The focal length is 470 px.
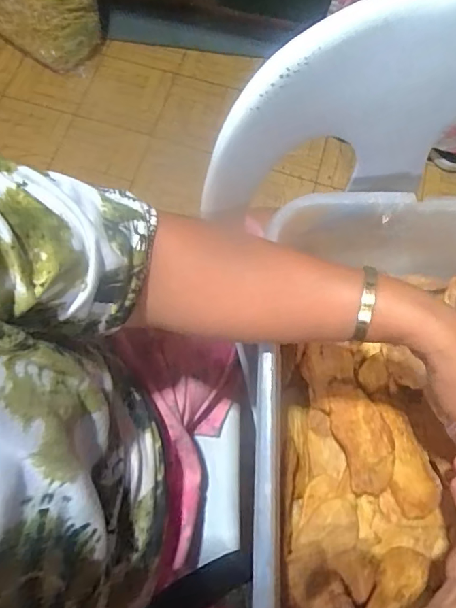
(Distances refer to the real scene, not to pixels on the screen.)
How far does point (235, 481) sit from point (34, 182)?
1.392ft

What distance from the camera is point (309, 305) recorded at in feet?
1.037

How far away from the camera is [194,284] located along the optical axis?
0.312 meters

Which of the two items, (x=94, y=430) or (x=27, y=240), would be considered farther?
(x=94, y=430)

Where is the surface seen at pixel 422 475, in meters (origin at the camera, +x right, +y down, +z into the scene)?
(0.193, 0.164, 0.477)

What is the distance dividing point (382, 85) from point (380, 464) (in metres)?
0.369

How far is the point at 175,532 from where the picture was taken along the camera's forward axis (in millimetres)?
489

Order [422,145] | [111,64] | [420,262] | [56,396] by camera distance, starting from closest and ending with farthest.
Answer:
[56,396], [422,145], [420,262], [111,64]

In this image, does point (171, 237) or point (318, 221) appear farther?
point (318, 221)

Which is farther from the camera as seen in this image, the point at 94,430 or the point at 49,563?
the point at 94,430

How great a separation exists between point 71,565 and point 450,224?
401 mm

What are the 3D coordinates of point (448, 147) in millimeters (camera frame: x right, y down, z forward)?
(493, -349, 964)

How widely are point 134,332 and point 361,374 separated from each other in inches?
9.99

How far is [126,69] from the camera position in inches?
47.65

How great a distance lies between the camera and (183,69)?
1.187 meters

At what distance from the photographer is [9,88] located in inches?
48.10

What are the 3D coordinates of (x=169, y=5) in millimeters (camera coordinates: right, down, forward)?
(-161, -829, 1189)

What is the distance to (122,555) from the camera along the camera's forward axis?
388 mm

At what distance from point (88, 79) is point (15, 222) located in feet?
3.706

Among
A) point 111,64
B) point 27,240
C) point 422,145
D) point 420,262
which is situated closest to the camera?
point 27,240

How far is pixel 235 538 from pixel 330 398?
183 mm

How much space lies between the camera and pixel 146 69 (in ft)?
3.929

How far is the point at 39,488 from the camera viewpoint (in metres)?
0.279
